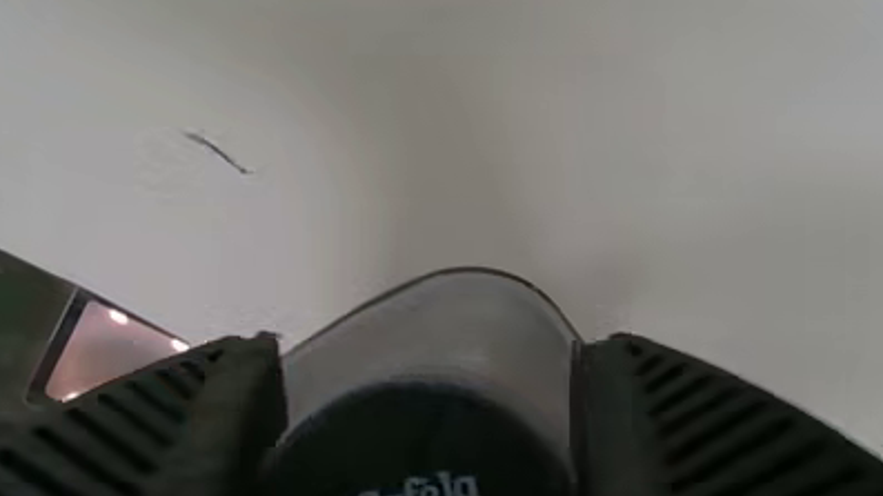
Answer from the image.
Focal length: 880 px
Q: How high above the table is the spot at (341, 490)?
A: 162 mm
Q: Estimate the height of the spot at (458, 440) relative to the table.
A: 164 mm
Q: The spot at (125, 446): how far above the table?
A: 169 mm
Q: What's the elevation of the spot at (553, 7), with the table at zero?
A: 0 mm
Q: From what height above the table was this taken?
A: 261 mm
